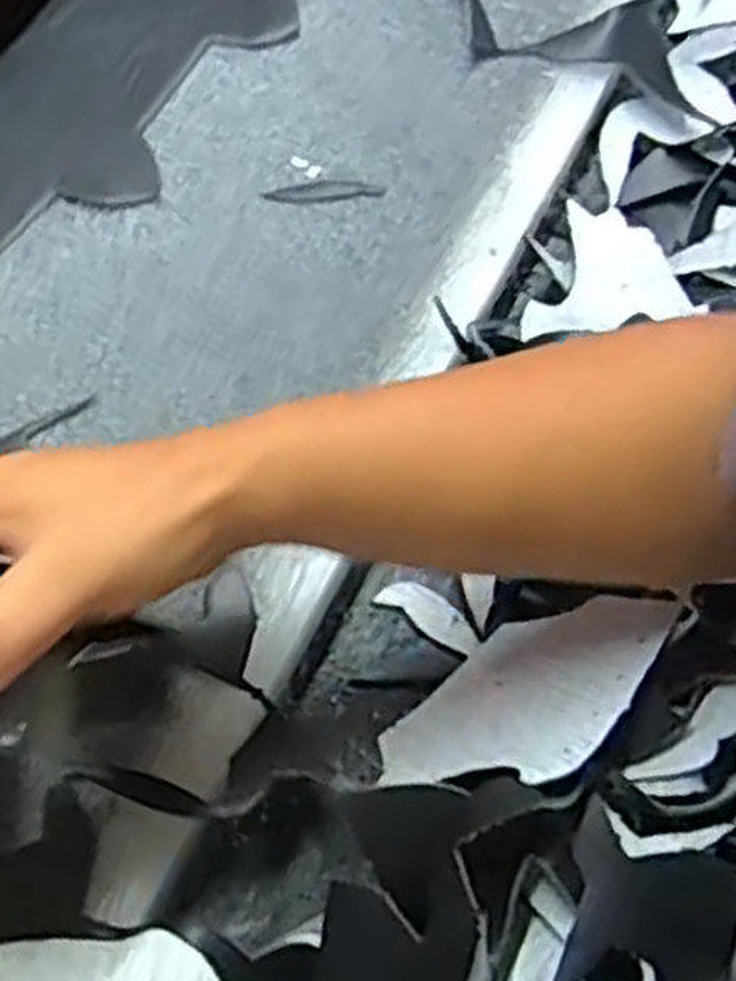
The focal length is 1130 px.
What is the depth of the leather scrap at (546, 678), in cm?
46.7
